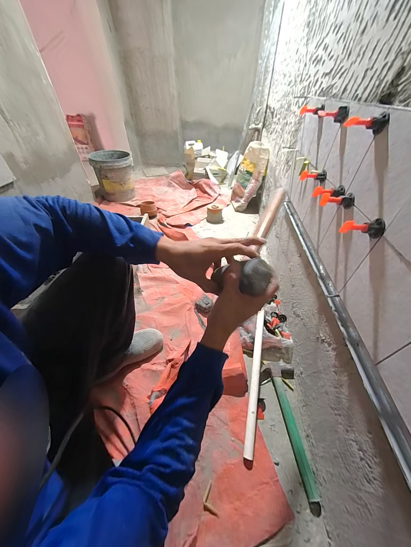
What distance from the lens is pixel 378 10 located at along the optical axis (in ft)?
1.264

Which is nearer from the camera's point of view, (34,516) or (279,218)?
(34,516)

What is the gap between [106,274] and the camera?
458mm

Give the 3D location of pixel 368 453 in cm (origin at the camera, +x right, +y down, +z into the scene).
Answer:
(28.0, 30.9, 33.4)

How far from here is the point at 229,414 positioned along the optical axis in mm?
578

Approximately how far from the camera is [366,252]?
0.346 meters

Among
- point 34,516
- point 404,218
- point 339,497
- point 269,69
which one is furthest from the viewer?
point 269,69

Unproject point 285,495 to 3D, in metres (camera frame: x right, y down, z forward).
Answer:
(0.191, 0.531, 0.463)

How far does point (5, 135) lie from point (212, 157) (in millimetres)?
1664

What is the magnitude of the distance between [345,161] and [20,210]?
0.602m

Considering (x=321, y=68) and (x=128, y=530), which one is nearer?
(x=128, y=530)

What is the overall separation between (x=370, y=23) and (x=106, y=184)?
5.138ft

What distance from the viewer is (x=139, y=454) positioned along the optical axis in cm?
26.4

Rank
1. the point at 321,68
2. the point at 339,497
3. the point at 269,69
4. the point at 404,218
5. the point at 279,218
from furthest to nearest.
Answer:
the point at 269,69 → the point at 279,218 → the point at 321,68 → the point at 339,497 → the point at 404,218

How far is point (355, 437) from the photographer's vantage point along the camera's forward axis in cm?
36.4

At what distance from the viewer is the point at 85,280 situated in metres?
0.440

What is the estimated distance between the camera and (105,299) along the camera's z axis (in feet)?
1.549

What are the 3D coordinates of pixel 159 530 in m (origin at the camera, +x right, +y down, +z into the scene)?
(-0.052, 0.288, 0.216)

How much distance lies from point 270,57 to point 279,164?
939mm

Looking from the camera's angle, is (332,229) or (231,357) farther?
(231,357)

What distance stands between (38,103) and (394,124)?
1.544m

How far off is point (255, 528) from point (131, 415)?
1.271ft

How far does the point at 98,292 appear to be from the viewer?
0.460m
